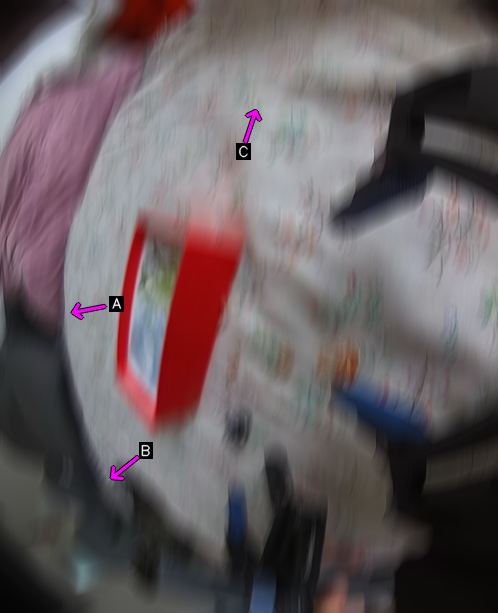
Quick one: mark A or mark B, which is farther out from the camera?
Mark B
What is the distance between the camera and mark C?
17.2 cm
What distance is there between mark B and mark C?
105.8 cm
